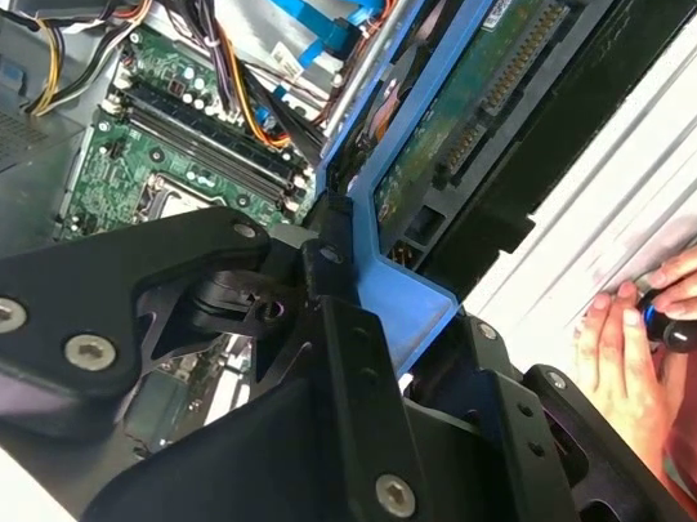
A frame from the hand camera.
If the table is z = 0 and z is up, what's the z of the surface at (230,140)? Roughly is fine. 2 cm.
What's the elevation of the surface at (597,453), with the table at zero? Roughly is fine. 33 cm.
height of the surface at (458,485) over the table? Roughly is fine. 35 cm.
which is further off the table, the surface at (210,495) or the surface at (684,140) The surface at (210,495).
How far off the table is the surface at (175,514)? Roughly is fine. 37 cm.
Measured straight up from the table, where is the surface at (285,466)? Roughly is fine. 36 cm.
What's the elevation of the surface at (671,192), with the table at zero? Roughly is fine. 0 cm.
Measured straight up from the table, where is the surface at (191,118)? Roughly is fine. 2 cm.
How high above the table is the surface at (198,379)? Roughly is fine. 5 cm.
